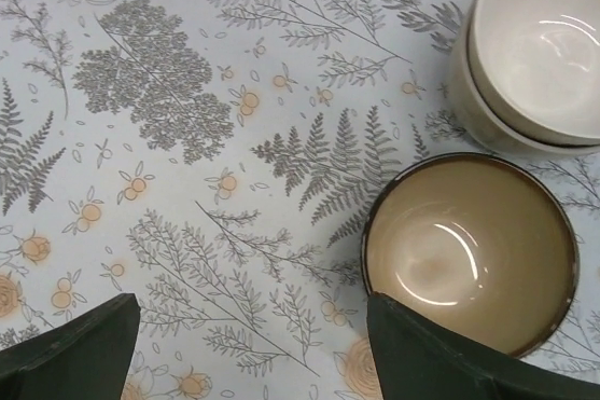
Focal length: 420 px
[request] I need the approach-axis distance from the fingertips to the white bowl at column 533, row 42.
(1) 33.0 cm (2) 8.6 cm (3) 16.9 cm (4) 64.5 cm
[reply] 3
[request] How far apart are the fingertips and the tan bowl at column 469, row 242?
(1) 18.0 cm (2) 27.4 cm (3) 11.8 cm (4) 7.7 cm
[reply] 1
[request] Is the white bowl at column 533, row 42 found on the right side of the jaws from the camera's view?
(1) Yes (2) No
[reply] 1
